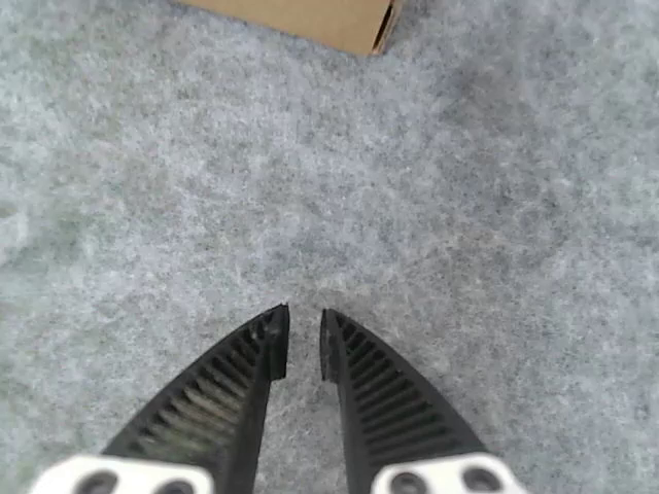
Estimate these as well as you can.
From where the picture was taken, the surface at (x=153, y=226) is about 13.6 cm away.
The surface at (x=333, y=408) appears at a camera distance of 13.6 cm.
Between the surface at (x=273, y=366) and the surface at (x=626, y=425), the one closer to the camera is the surface at (x=273, y=366).
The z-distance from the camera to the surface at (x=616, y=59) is 15.4 cm.
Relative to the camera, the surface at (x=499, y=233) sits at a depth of 14.6 cm.
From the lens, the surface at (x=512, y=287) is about 14.5 cm away.
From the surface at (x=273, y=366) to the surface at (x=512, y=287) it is 7.8 cm.
